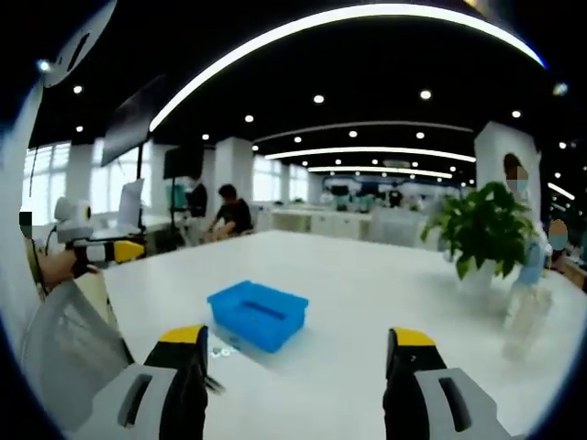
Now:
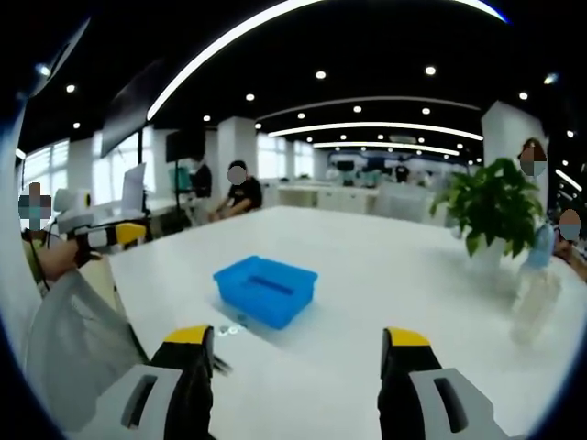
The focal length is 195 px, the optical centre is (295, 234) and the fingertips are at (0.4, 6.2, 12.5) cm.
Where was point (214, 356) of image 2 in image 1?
[208, 371]
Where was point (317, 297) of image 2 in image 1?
[309, 323]
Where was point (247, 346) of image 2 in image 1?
[240, 369]
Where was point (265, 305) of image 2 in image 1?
[258, 329]
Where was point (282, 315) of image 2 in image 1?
[274, 339]
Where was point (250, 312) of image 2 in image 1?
[243, 334]
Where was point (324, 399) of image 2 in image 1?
[316, 419]
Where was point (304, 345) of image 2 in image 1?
[296, 368]
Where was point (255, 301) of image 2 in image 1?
[248, 324]
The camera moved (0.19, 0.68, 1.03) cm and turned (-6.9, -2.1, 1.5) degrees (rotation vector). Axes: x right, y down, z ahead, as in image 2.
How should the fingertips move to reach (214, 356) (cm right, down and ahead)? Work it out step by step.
Match in image 1: (208, 371)
Lens distortion: too large to triangulate
Estimated depth: about 22.2 cm
Right of the camera: about -11.6 cm
Down from the camera: about 17.5 cm
From the fingertips = (right, down, depth) - fingertips = (-11.6, 17.5, 22.2) - (0.4, 6.2, 12.5) = (-12.0, 11.3, 9.7) cm
Is that point where the fingertips would close? no
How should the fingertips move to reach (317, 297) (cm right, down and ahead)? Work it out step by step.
Match in image 1: (309, 323)
Lens distortion: small
Corrected for the turn = (309, 323) rotated by (6.9, 2.1, -1.5) degrees = (317, 296)
Shift in y = 296 - 297 = -1 px, too small to triangulate
Estimated depth: about 37.2 cm
Right of the camera: about 4.3 cm
Down from the camera: about 12.5 cm
From the fingertips = (right, down, depth) - fingertips = (4.3, 12.5, 37.2) - (0.4, 6.2, 12.5) = (3.9, 6.3, 24.7) cm
Is that point where the fingertips would close? no
